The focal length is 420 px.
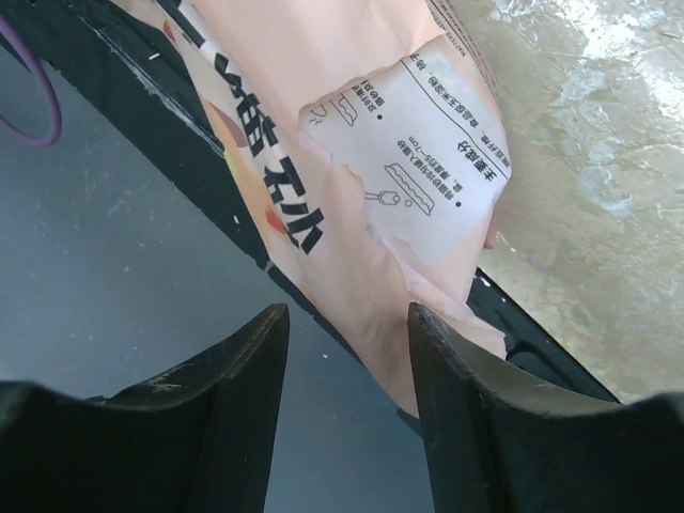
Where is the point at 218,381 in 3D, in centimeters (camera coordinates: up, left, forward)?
(-2.3, 2.6, 8.1)

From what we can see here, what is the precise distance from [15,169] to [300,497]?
39.2 cm

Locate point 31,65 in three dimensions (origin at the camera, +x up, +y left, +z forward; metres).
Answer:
(0.150, 0.242, 0.316)

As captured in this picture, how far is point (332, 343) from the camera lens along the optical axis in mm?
317

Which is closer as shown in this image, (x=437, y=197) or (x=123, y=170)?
(x=437, y=197)

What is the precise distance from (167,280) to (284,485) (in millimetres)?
220

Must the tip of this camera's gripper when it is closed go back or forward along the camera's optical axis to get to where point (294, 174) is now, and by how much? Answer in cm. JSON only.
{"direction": "back", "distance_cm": 3.2}

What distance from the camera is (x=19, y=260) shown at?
406 mm

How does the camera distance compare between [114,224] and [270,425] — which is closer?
[270,425]

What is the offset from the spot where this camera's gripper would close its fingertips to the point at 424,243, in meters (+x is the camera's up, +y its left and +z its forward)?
(0.025, -0.029, 0.007)

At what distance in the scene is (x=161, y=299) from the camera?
35.9 centimetres

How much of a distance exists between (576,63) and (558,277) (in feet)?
0.389

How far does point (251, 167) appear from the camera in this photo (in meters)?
0.150

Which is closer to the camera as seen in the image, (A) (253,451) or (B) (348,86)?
(A) (253,451)

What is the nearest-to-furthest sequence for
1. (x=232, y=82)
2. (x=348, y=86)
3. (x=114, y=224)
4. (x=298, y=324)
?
(x=232, y=82), (x=348, y=86), (x=298, y=324), (x=114, y=224)

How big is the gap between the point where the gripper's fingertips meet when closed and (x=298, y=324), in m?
0.178

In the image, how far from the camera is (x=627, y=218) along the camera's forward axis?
0.230 m

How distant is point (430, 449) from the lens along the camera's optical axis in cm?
11.1

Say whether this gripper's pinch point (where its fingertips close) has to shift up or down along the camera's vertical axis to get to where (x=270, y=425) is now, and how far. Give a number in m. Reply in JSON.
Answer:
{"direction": "down", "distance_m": 0.029}

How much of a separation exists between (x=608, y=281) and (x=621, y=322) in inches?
1.09

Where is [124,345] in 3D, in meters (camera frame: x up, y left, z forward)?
(-0.078, 0.214, 0.394)

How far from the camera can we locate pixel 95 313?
39.4cm

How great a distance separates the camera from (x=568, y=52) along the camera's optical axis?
0.214 metres

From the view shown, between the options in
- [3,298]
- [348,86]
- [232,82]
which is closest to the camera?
[232,82]

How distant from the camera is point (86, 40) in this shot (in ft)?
0.974

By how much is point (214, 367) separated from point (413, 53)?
129 mm

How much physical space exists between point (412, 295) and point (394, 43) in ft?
0.300
